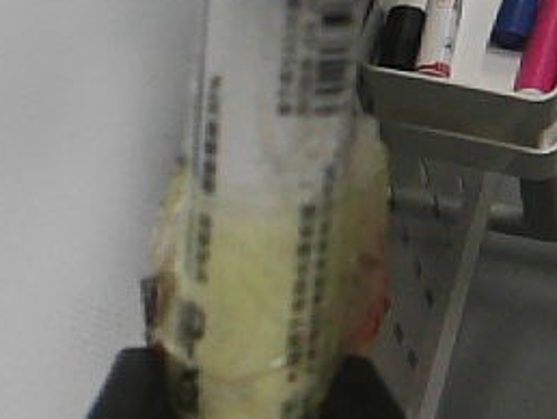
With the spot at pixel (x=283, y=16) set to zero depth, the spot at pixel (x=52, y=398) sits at 142 mm.
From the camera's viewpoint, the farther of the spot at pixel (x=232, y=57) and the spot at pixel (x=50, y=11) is the spot at pixel (x=50, y=11).
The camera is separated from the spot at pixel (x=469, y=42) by 442 mm.
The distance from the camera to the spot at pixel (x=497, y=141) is 441 mm.
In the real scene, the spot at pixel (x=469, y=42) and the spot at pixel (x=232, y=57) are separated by 368 mm, point to point.
